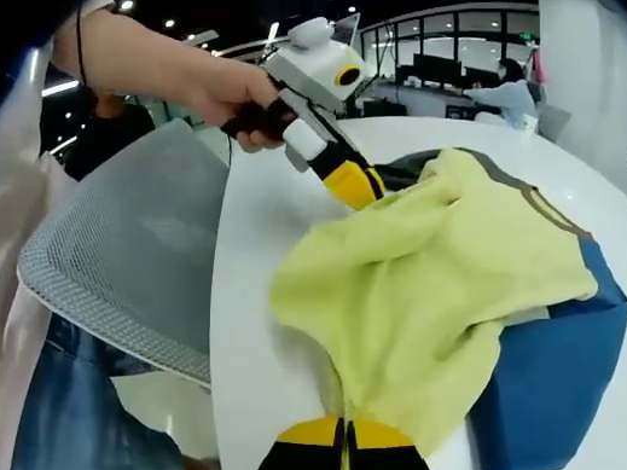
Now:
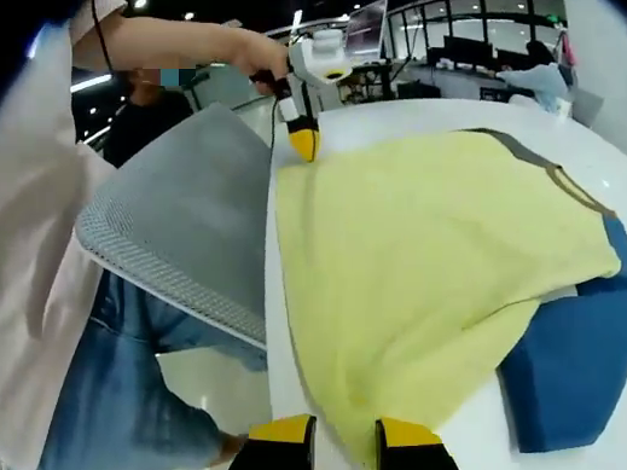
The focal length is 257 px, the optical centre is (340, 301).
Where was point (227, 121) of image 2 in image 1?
[187, 138]
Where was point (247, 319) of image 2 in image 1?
[191, 359]
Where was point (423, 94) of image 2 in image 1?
[390, 112]
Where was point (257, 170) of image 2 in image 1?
[213, 190]
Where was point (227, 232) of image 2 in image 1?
[173, 260]
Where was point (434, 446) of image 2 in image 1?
on the gripper
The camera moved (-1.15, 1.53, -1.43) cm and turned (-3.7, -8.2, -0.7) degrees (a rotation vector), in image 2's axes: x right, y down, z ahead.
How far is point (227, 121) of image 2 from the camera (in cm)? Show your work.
Same point in image 1: (187, 138)
Lens distortion: too large to triangulate
Estimated depth ≈ 34.0 cm
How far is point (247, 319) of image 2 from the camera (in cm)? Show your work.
Same point in image 1: (191, 359)
Lens distortion: too large to triangulate
Estimated depth ≈ 18.8 cm
